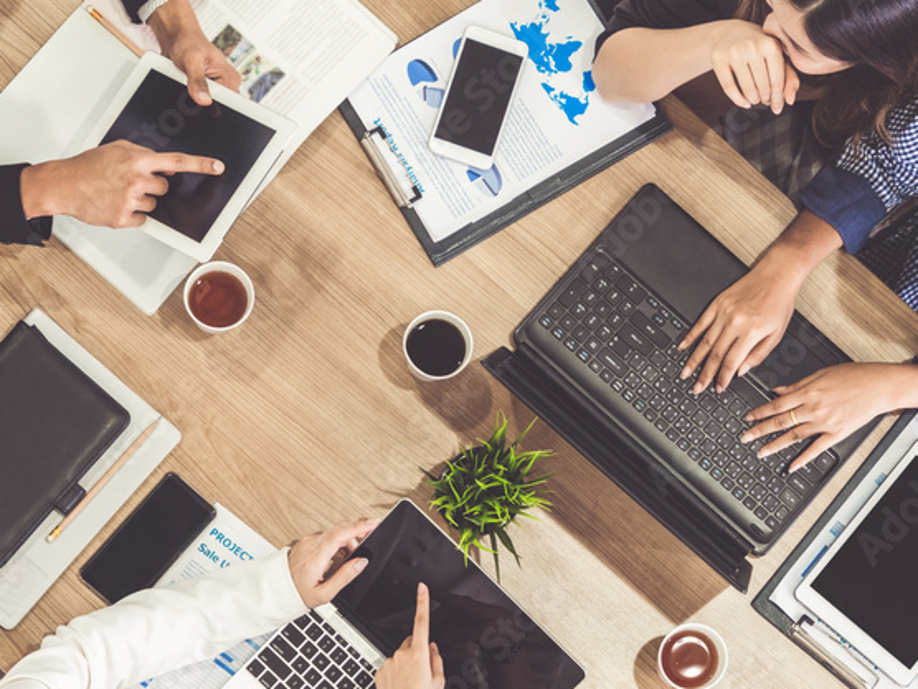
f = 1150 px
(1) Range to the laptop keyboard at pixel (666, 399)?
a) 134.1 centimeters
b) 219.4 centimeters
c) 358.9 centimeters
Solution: a
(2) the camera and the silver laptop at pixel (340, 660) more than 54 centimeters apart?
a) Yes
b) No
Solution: a
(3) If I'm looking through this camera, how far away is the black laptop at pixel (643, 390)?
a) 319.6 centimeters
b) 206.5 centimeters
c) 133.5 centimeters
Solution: c
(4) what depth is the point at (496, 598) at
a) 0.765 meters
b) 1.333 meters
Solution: b
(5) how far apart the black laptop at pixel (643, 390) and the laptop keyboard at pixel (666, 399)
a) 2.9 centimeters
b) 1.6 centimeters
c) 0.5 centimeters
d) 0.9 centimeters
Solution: a
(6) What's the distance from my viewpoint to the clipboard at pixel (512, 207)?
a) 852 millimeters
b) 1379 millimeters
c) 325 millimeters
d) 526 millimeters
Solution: b
